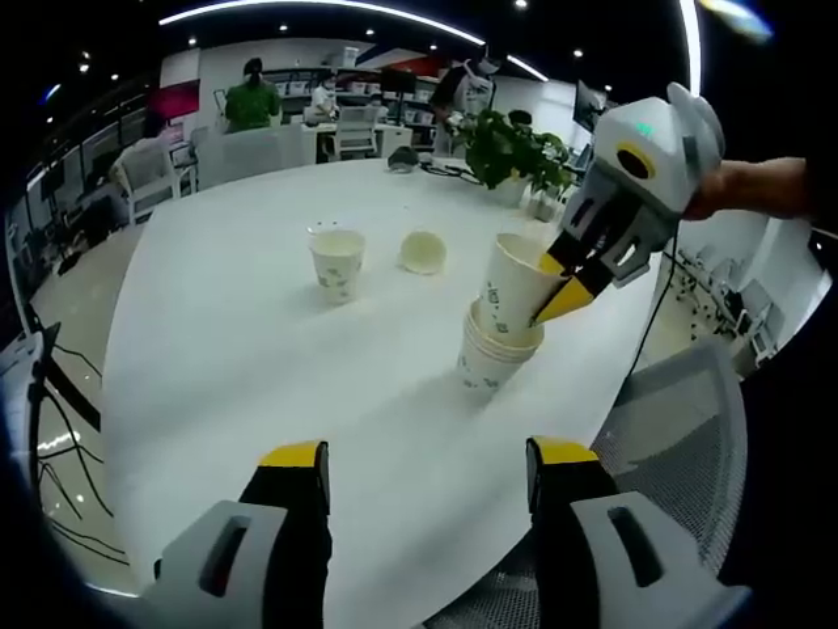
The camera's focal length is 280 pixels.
In the real world, how long is the paper cup near [335, 248]?
A. 0.036 m
B. 0.103 m
C. 0.022 m
D. 0.061 m
Answer: B
From where the camera stands, is the paper cup near [335, 248] or the green plant closer?
A. the paper cup
B. the green plant
Answer: A
